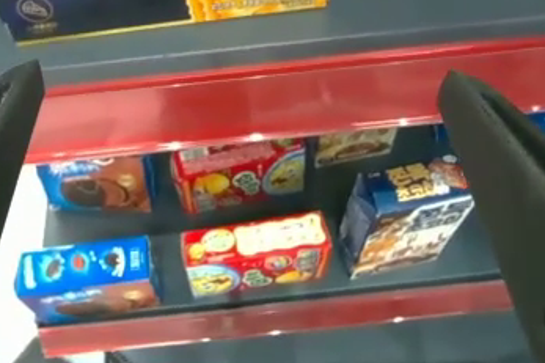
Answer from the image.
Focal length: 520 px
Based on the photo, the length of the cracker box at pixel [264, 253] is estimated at 137 mm.
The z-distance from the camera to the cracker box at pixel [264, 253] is 484 mm.
